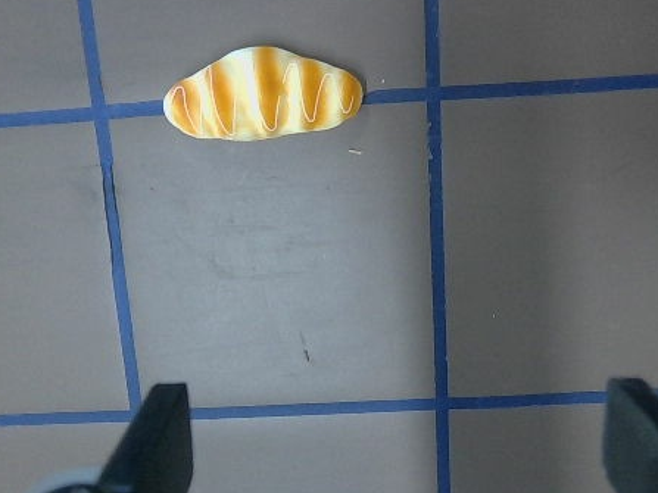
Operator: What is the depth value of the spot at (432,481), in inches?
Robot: Roughly 21.9 inches.
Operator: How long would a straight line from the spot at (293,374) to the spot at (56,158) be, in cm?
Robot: Close to 23.9 centimetres.
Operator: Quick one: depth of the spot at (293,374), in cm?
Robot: The spot at (293,374) sits about 53.9 centimetres away.
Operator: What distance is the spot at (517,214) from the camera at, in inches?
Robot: I'd say 19.6 inches.
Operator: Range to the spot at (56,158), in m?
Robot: It's about 0.506 metres away.
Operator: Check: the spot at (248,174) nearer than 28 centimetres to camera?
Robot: no
